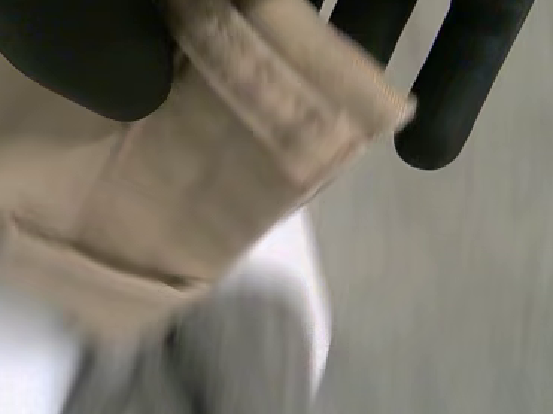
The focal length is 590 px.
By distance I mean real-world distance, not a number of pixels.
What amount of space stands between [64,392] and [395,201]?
1.454 feet

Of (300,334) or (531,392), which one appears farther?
(531,392)

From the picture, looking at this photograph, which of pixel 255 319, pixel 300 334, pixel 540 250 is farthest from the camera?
pixel 540 250

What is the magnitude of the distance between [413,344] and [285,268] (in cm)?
20.3

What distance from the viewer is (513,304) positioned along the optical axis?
25.15 inches

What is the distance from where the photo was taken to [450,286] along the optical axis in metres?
0.655

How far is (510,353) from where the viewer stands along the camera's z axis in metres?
0.655

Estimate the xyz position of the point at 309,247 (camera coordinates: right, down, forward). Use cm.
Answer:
(3.6, 4.5, 67.2)

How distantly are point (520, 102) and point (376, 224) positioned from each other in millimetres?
196

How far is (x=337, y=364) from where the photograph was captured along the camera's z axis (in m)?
0.724

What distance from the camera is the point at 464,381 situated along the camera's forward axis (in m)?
0.680

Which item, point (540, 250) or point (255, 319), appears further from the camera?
point (540, 250)

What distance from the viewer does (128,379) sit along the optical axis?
286mm

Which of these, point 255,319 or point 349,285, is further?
point 349,285

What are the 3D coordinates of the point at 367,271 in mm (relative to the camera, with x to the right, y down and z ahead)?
(102, 72, 680)

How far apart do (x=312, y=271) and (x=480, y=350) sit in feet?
0.658

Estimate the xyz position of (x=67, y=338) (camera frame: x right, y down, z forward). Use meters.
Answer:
(-0.100, 0.063, 0.284)

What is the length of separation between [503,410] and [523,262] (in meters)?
0.173

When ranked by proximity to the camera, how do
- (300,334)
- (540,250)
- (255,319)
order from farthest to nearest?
(540,250) > (300,334) > (255,319)

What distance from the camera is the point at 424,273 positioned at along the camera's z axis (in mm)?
660

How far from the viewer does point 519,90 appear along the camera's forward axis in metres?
0.577

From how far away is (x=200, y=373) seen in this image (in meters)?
0.286

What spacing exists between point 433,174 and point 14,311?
0.471 metres
